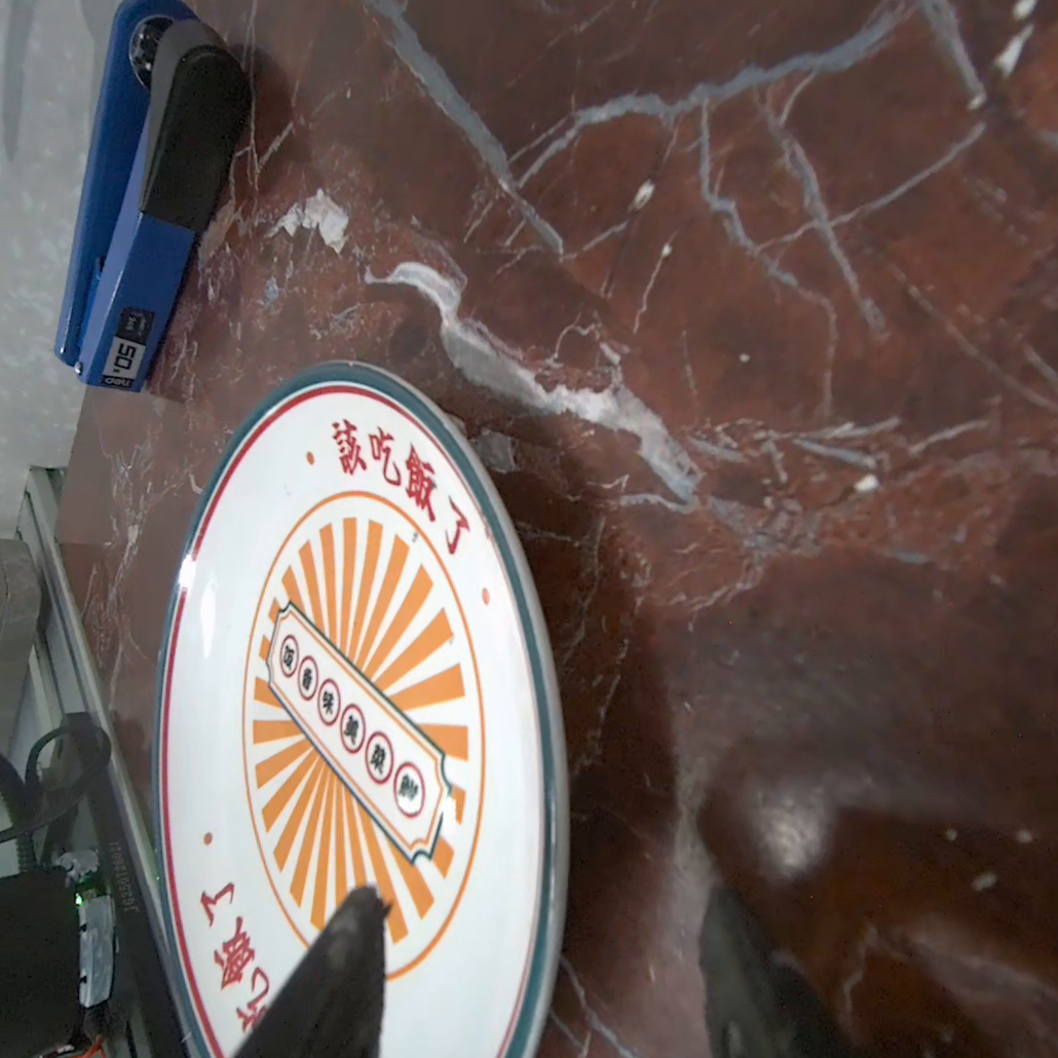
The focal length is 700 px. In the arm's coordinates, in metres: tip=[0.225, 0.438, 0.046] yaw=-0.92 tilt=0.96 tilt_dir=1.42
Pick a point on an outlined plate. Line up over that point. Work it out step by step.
Outlined plate: at (357, 730)
Going straight down, the gripper lands at: (669, 863)
Gap right in the image: about -0.088 m
Gap up in the image: about 0.015 m
Image right, in the arm's axes = (cos(yaw), sin(yaw)) = (cos(-0.92), sin(-0.92)) = (0.606, -0.796)
Image up, in the arm's axes = (-sin(yaw), cos(yaw)) = (0.796, 0.606)
Move = gap right * image right + gap up * image up = -0.088 * (0.606, -0.796) + 0.015 * (0.796, 0.606) = (-0.041, 0.079) m
Target = tip + move = (0.225, 0.438) + (-0.041, 0.079) = (0.184, 0.517) m
Distance to move = sqrt((-0.041)^2 + 0.079^2) = 0.089 m
Lined up to begin with (within 0.02 m)? 0.089 >= 0.02, so no
